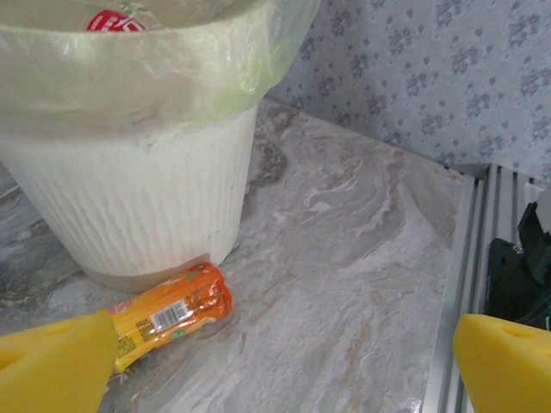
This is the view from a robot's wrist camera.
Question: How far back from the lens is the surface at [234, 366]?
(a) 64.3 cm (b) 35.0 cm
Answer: b

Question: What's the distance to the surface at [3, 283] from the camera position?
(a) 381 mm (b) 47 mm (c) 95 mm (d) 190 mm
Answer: a

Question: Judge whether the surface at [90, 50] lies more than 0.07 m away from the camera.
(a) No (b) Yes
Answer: b

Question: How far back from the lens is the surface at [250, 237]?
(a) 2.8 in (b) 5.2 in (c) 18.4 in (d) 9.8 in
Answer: c

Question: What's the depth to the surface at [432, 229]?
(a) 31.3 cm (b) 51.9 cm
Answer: b

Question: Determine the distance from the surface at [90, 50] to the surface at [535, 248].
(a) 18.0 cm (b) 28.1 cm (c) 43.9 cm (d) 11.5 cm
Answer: c

